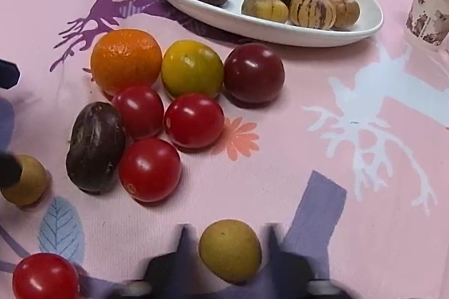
Suppose the lens faces north horizontally: is the pink cloth at pixel column 397, row 164 more to the east or west of the image centre?
A) west B) east
B)
When painting this scene from back to front, would the paper cup be painted after the yellow fruit at pixel column 229, row 246?
A) yes B) no
B)
Suppose the robot spins its wrist half a turn around the camera's viewing axis. Would the yellow fruit at pixel column 229, row 246 then appear right or left of the paper cup?
A) right B) left
A)
Suppose the robot spins its wrist half a turn around the camera's viewing axis. Would the yellow fruit at pixel column 229, row 246 then appear right or left of the paper cup?
A) left B) right
B)
Which half of the frame is the better place to drop a tool that must not touch the part of the pink cloth at pixel column 397, row 164, right or left?
A) left B) right
A)
Suppose you list the objects from nearest to farthest relative to the camera. Is the yellow fruit at pixel column 229, row 246 listed earlier than the paper cup?
A) yes B) no
A)
